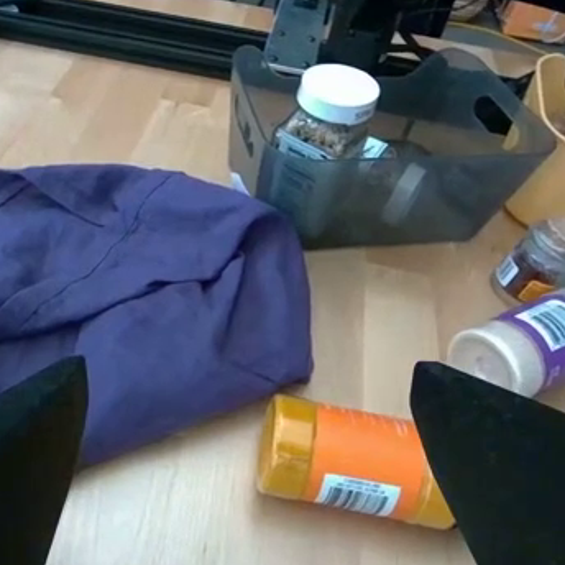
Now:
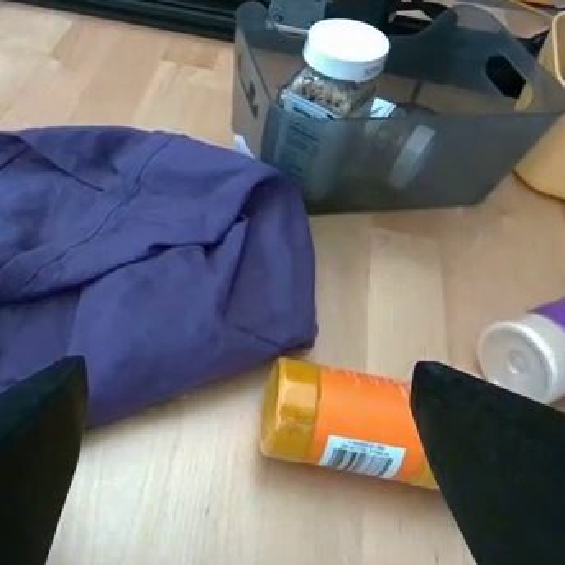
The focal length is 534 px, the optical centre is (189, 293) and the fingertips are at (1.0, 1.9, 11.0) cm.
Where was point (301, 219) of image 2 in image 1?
[296, 255]
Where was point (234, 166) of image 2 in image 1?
[230, 204]
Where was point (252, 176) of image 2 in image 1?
[248, 214]
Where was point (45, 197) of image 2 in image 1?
[45, 234]
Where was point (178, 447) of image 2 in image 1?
[175, 485]
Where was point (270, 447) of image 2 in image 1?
[266, 484]
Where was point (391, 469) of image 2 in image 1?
[387, 506]
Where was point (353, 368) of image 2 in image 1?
[349, 405]
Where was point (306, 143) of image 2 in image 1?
[301, 182]
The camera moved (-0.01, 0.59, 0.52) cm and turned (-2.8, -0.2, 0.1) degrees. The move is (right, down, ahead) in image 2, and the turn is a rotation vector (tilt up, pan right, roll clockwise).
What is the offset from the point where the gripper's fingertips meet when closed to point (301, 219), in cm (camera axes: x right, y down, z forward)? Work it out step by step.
Same point in image 1: (296, 255)
Lens distortion: small
Corrected for the turn = (296, 255) rotated by (2.8, 0.2, -0.1) degrees = (298, 228)
Disparity in y = 228 - 219 = 9 px, too small to triangulate
Depth ~ 33.1 cm
Right of the camera = (x - centre x) * depth / focal length = (301 - 189) * 33.1 / 534 = 6.9 cm
Down from the camera = (y - centre y) * depth / focal length = (219 - 293) * 33.1 / 534 = -4.6 cm
From the fingertips = (right, down, depth) - fingertips = (6.9, -4.6, 33.1) - (1.0, 1.9, 11.0) = (5.9, -6.5, 22.1) cm
Between the fingers? no
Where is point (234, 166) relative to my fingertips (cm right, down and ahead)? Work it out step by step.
Same point in image 1: (230, 204)
Lens distortion: small
Corrected for the turn = (230, 204) rotated by (2.8, 0.2, -0.1) degrees = (232, 177)
Disparity in y = 177 - 166 = 11 px
Pixels from centre = 177 - 293 = -116 px
Depth = (focal length * move down - pixels from centre * move ahead) / disparity = (534 * 0.59 - (-116) * 0.52) / 11 = (315.06 - (-60.32)) / 11 = 375.38 / 11 = 34.1 cm
Right of the camera = (x - centre x) * depth / focal length = (234 - 189) * 34.1 / 534 = 2.9 cm
Down from the camera = (y - centre y) * depth / focal length = (166 - 293) * 34.1 / 534 = -8.1 cm
From the fingertips = (right, down, depth) - fingertips = (2.9, -8.1, 34.1) - (1.0, 1.9, 11.0) = (1.9, -10.0, 23.1) cm
Between the fingers? no
